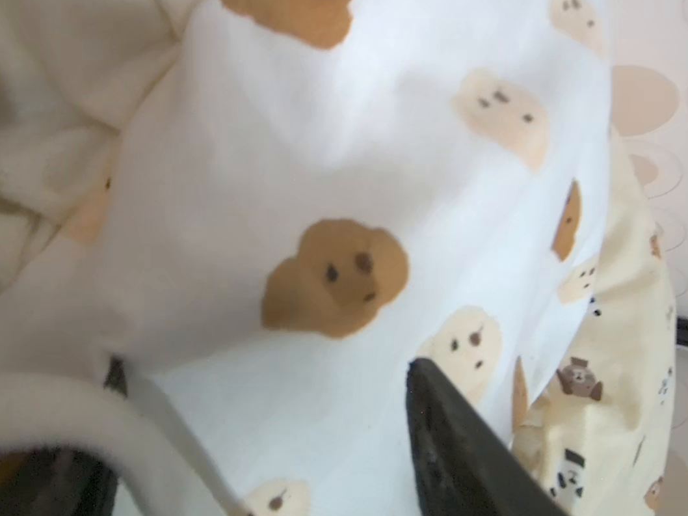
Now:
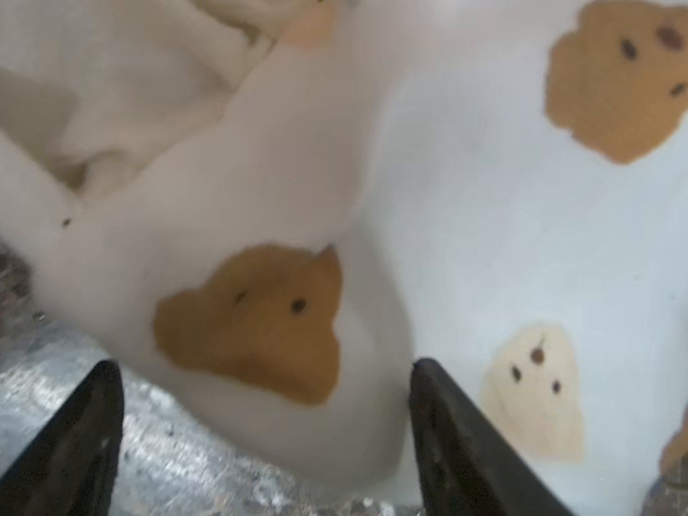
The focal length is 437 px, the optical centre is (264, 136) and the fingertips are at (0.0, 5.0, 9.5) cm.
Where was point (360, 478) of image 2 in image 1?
out of view
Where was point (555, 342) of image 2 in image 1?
[295, 492]
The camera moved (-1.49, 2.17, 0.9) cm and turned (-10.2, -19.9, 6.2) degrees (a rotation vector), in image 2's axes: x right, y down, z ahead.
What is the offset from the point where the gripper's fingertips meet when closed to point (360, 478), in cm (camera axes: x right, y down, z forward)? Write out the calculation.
Match in image 1: out of view, so can't triangulate
Depth ≈ 9.2 cm
Right of the camera ≈ 2.0 cm
Down from the camera ≈ 6.7 cm
From the fingertips = (right, down, depth) − fingertips = (2.0, 6.7, 9.2) − (0.0, 5.0, 9.5) = (2.0, 1.7, -0.3) cm
Would closing now pinch that exact spot? maybe
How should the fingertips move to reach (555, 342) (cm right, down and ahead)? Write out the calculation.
Match in image 1: (295, 492)
Lens distortion: small
Corrected for the turn = (295, 492) rotated by (10.2, 19.9, -6.2) degrees = (479, 392)
Parallax in x = 479 − 555 = -76 px
Pixels from centre = 479 − 264 = 215 px
Depth = (focal length × move right − pixels from centre × move ahead) / parallax = (437 × (-1.49) − 215 × 0.9) / (-76) = (-651.13 − 193.5) / (-76) = -844.63 / (-76) = 11.1 cm
Right of the camera ≈ 7.4 cm
Down from the camera ≈ 4.9 cm
From the fingertips = (right, down, depth) − fingertips = (7.4, 4.9, 11.1) − (0.0, 5.0, 9.5) = (7.4, -0.1, 1.6) cm
Would closing now pinch that exact spot? no
